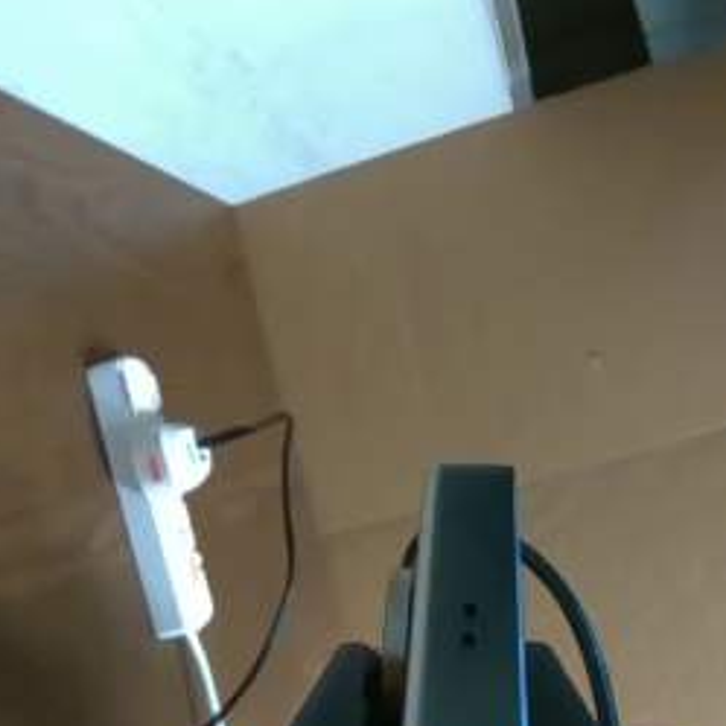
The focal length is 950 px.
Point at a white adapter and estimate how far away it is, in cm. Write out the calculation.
Position in the image: (155, 456)
Edges: (129, 360), (206, 623)
Apparent size = sqrt((206 - 129)^2 + (623 - 360)^2) = 274 px
Actual size: about 20.5 cm
Distance = focal length * actual size / apparent size = 950 * 20.5 / 274 = 71.1 cm
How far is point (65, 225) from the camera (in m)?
0.725
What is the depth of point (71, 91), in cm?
72.6
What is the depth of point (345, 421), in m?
1.083
